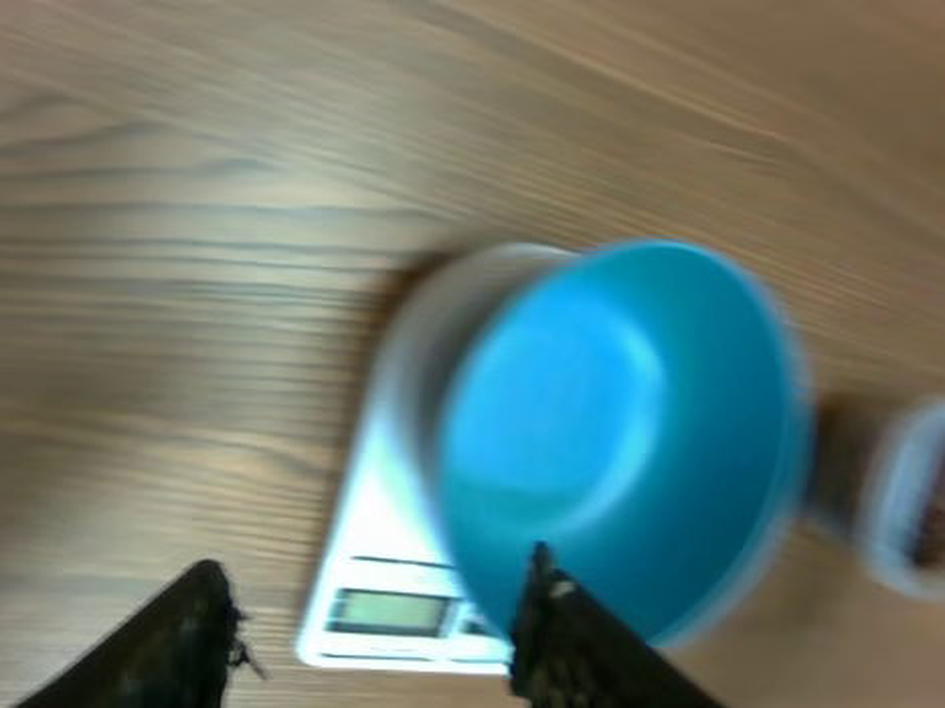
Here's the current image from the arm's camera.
how much to move the arm left or right and up or down so it lines up with the scale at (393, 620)
1) 3 mm to the right and 181 mm up 2) 3 mm to the right and 181 mm down
=> 2)
How far is the bright blue bowl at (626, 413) beyond where the jaws currently end, along the gripper axis?
1) 209 mm 2) 393 mm
=> 1)
Tell me how much farther the gripper must advance to line up with the scale.
1) 162 mm 2) 465 mm 3) 275 mm 4) 96 mm
=> 1)
In which lateral direction, left or right, does the bright blue bowl sit relative to the gripper?
1) right 2) left
=> 1)
